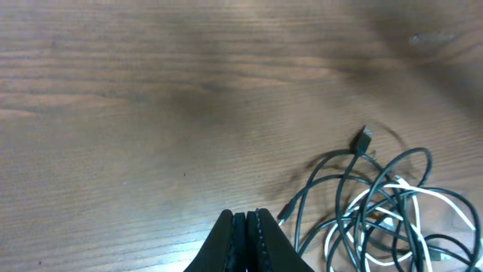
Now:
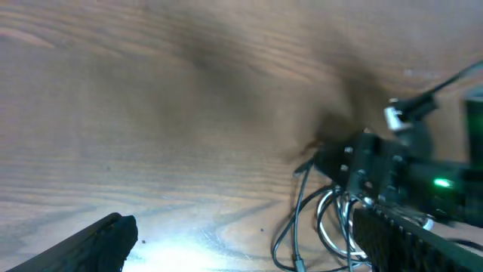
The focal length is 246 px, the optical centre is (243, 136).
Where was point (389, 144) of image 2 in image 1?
moved
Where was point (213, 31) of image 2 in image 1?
[146, 52]
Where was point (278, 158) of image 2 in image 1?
[261, 194]
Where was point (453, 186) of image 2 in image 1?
moved
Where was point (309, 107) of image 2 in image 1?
[289, 118]
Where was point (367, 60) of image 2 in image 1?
[355, 37]
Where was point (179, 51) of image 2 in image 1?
[107, 89]
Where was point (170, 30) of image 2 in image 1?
[91, 65]
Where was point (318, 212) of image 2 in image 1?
[327, 251]
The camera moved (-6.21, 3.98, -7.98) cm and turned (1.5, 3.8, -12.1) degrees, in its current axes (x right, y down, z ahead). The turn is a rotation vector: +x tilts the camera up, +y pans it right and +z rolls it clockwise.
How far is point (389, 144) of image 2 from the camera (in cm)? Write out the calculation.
Same point in image 1: it moved, so can't triangulate
Depth by eye: about 24.6 cm
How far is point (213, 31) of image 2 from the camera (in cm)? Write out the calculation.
Same point in image 1: (146, 52)
Lens distortion: small
With the camera's turn undone = (146, 52) rotated by (-1.5, -3.8, 12.1) degrees = (147, 37)
Shift in x = 147 - 213 = -66 px
Pixels from centre = 147 - 243 = -96 px
Depth = (focal length * move right - pixels from centre * move ahead) / shift = (246 * (-6.21) - (-96) * (-7.98)) / (-66) = (-1527.66 - 766.08) / (-66) = -2293.74 / (-66) = 34.8 cm
